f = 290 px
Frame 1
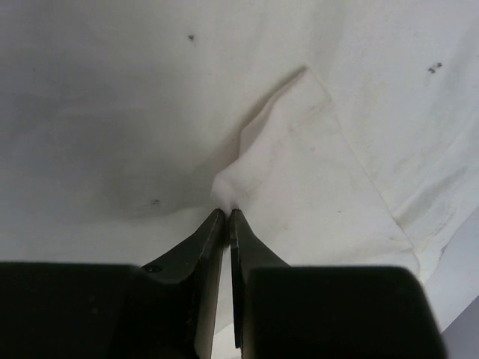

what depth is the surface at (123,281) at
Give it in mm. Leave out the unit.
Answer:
36
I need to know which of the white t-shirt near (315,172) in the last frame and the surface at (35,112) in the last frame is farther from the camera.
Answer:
white t-shirt near (315,172) in the last frame
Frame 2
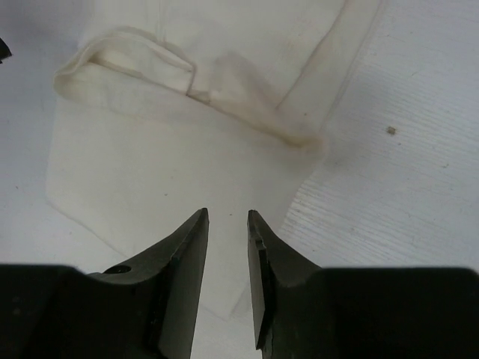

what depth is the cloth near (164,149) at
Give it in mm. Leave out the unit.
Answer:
276
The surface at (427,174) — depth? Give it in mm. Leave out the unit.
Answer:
207
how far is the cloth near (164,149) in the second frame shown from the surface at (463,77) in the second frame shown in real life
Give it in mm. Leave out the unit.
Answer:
235
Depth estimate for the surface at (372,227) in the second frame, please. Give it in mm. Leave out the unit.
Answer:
229
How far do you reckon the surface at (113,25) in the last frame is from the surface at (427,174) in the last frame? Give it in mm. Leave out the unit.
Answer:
288
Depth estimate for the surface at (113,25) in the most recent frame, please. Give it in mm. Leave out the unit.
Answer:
262
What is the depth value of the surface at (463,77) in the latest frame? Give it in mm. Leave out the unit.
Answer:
186
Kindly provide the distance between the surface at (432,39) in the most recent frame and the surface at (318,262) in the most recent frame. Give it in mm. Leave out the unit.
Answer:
182
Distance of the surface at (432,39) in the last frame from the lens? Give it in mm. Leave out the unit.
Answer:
187
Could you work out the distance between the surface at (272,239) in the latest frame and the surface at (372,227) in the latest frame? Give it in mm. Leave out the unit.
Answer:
156
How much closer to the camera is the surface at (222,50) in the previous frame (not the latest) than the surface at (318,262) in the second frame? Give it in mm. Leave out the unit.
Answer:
137
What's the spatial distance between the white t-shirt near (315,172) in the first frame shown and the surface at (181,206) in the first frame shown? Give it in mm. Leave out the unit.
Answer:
76
